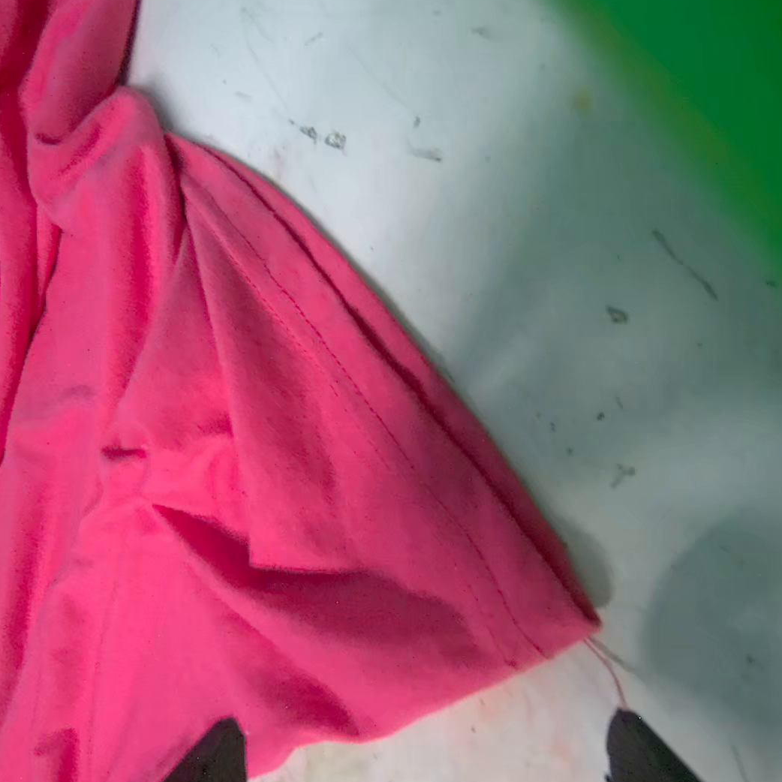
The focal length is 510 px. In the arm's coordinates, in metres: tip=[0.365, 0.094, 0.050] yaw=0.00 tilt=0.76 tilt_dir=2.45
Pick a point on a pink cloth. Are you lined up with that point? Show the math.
Pink cloth: at (209, 518)
Spot straight below the gripper: (496, 664)
Gap right in the picture ≈ -0.109 m
Gap up in the picture ≈ 0.025 m
Picture right, in the arm's axes = (cos(yaw), sin(yaw)) = (cos(0.00), sin(0.00)) = (1.000, 0.000)
Picture up, in the arm's axes = (-sin(yaw), cos(yaw)) = (0.000, 1.000)
Move = gap right · picture right + gap up · picture up = -0.109 · (1.000, 0.000) + 0.025 · (0.000, 1.000) = (-0.109, 0.025) m
Goal = tip + move = (0.365, 0.094) + (-0.109, 0.025) = (0.256, 0.119) m
Length of the move = √((-0.109)² + 0.025²) = 0.112 m
Lined up (within 0.02 m)? 0.112 ≥ 0.02, so no
